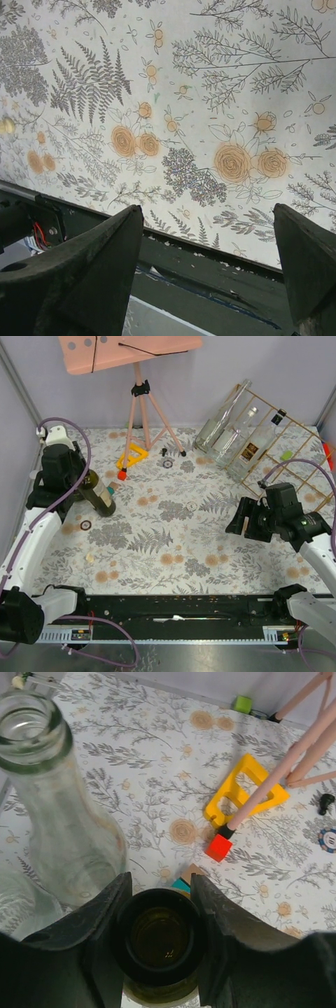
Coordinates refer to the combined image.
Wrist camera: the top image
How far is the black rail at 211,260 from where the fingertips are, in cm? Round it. about 23 centimetres
